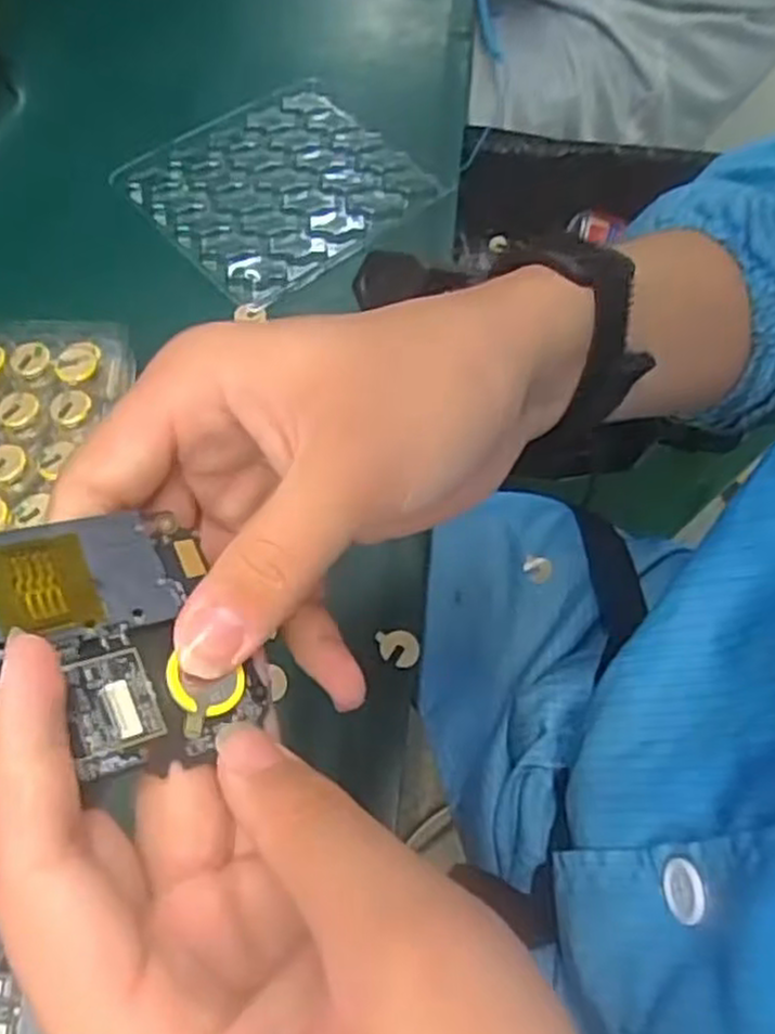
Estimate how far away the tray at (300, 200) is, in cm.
51.8
